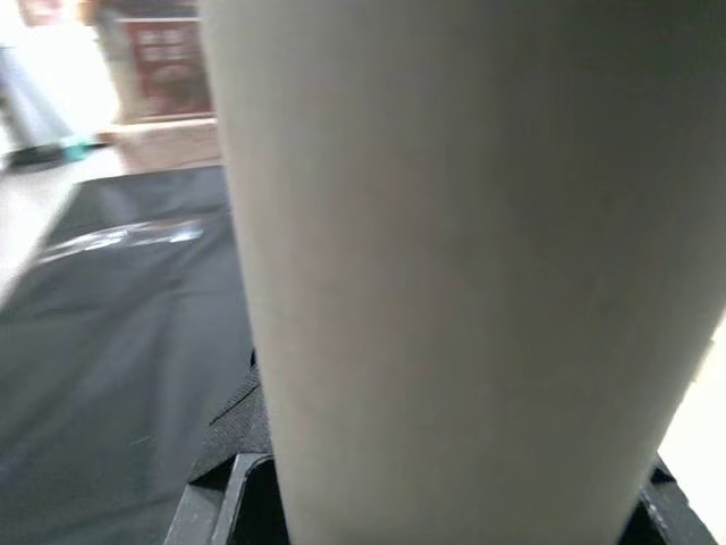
[request] Please compute the straight-line distance between the point at (103, 361) and the point at (143, 126). [mm]
[reply] 732
[request] Between the point at (120, 328) and the point at (143, 126), how much farther out is the latter? [mm]
[reply] 562
[request] Camera-to-point at (118, 263) range? [mm]
[reply] 427
[request] Let me know the depth of the point at (634, 368). [mm]
[reply] 49
[request] Could you estimate how far the point at (133, 50) is from the camera? [mm]
[reply] 876
